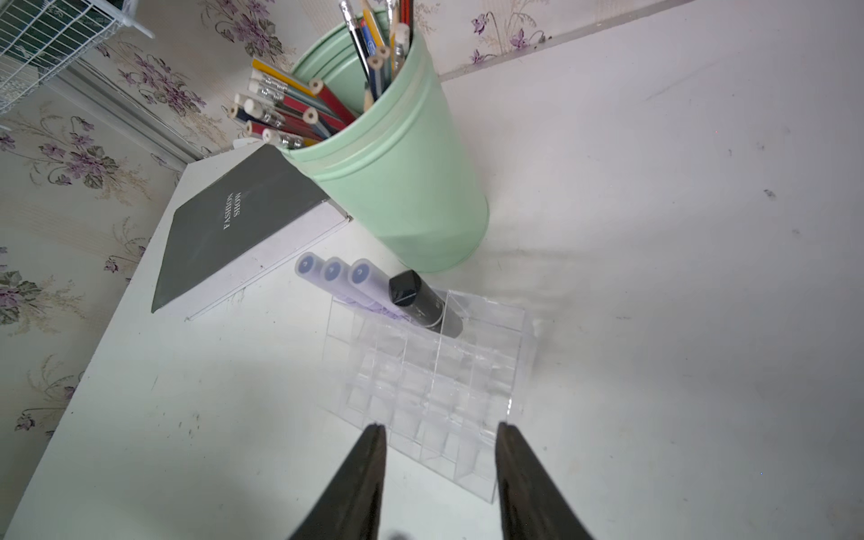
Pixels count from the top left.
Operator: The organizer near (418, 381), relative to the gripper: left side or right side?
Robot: left
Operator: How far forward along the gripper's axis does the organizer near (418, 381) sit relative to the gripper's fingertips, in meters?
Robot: 0.118
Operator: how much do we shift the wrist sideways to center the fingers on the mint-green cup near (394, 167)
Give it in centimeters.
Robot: 2.5 to the left
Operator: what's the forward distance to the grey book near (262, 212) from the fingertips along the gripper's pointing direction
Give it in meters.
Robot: 0.280
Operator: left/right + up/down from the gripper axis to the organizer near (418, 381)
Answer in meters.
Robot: 0.015 to the left / 0.098 down
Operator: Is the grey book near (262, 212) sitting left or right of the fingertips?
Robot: left
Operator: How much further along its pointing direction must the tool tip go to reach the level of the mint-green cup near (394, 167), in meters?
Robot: 0.118
